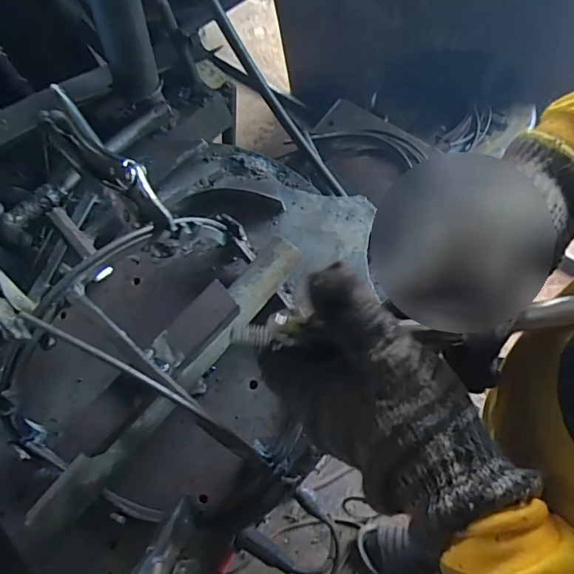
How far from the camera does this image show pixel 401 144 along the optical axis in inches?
33.98

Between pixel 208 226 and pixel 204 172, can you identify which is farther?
pixel 204 172

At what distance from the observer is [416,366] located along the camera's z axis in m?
0.24

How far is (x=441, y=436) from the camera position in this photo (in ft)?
0.76

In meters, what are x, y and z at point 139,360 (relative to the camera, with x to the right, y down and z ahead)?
(-0.098, 0.049, 0.326)

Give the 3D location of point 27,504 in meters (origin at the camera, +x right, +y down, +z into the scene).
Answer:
(-0.223, 0.187, 0.423)

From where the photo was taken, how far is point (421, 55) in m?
1.15

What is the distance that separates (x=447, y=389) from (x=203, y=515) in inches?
8.66

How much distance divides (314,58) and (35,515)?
127.0cm

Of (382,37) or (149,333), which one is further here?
(382,37)

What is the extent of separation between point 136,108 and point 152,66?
91mm

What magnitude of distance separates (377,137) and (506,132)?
293mm

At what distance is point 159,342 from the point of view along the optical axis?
0.34 metres

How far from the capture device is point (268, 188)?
0.50 meters

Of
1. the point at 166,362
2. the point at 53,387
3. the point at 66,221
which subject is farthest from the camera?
the point at 66,221

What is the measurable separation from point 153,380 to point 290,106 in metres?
1.37

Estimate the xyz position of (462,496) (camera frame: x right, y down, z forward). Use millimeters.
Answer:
(77, 92, 217)

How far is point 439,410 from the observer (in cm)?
23.4

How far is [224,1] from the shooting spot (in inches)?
22.74

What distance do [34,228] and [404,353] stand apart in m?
0.46

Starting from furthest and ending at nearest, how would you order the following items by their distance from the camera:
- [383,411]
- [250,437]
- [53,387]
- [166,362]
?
1. [53,387]
2. [250,437]
3. [166,362]
4. [383,411]

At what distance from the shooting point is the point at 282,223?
0.48 m

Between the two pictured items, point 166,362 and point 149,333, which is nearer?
point 166,362
